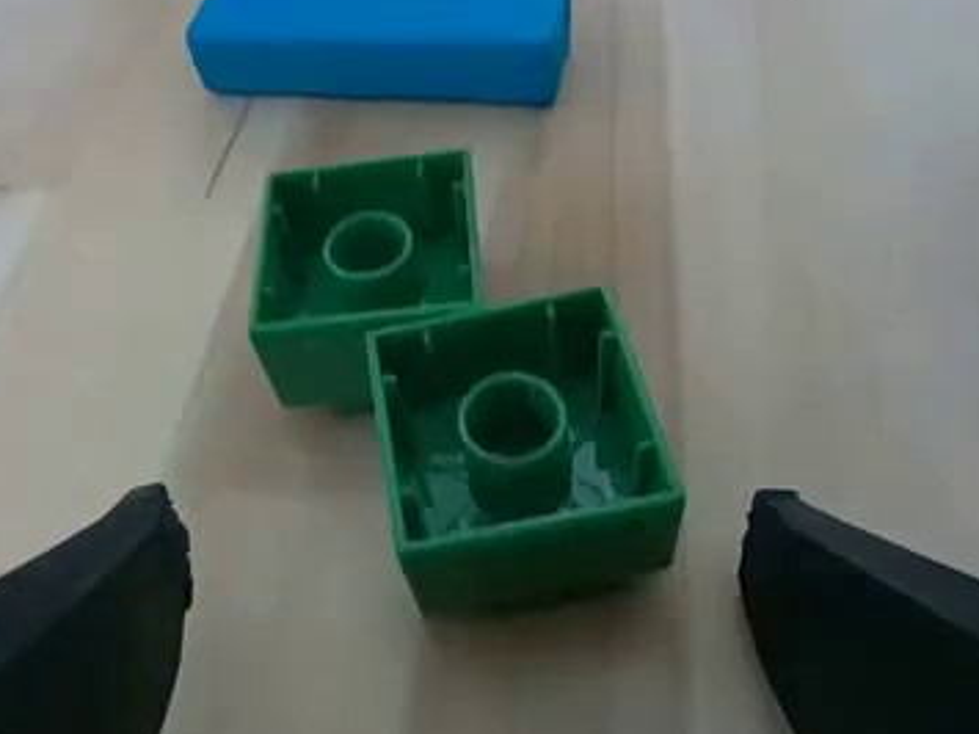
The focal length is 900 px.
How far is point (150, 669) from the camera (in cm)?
9.1
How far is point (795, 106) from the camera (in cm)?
16.2
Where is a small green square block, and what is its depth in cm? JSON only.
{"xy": [536, 498], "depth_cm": 10.6}
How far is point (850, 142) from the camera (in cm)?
15.4
